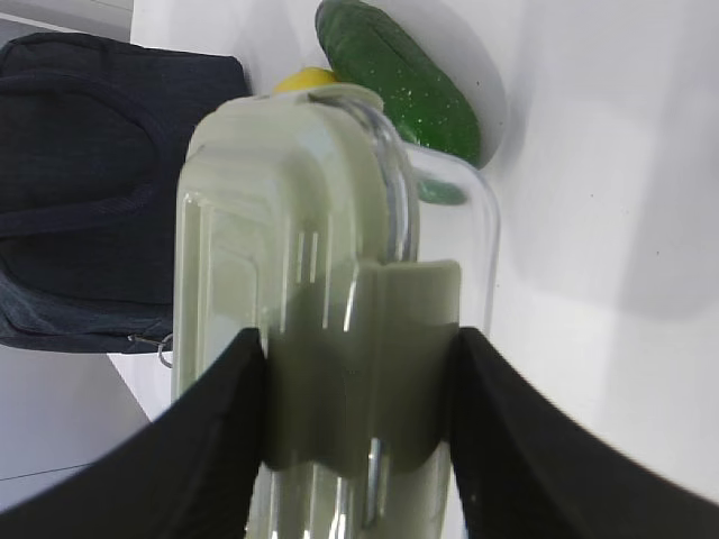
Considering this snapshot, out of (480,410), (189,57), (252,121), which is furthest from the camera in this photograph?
(189,57)

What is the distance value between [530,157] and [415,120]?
0.056 m

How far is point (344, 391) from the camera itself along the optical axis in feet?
0.339

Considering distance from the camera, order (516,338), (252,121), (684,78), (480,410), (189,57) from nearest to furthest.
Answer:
(480,410) < (252,121) < (684,78) < (516,338) < (189,57)

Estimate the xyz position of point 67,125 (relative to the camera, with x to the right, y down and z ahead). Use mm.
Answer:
(-201, -85, 380)

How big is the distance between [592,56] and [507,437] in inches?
7.93

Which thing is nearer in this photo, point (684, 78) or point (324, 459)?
point (324, 459)

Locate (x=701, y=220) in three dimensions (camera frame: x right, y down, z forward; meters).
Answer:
(0.120, -0.010, 0.196)

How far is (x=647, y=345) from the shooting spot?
20.9 cm

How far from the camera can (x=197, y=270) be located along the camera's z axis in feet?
0.529

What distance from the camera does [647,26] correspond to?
213mm

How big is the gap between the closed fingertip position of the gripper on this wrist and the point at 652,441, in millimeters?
146

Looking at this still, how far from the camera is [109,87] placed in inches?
15.77

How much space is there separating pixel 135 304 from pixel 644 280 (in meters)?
0.314

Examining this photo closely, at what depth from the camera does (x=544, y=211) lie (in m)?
0.248

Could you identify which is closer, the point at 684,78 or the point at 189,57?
the point at 684,78

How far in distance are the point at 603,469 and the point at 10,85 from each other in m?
0.419

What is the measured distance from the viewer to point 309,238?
0.108 m

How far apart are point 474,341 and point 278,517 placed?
0.054 meters

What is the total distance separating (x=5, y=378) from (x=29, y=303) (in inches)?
44.04

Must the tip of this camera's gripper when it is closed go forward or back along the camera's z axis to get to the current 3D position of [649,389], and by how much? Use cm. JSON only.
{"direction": "forward", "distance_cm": 8.7}

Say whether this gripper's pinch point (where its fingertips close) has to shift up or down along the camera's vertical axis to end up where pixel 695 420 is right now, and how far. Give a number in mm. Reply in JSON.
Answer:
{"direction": "down", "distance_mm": 35}

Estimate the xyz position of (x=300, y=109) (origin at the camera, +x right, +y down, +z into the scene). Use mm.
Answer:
(-13, -29, 116)

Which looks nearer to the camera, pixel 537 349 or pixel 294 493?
pixel 294 493

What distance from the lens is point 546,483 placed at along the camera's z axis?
0.216 feet

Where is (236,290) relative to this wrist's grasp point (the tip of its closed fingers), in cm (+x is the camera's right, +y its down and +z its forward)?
(-3.0, -1.5, 1.7)

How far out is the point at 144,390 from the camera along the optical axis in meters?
0.704
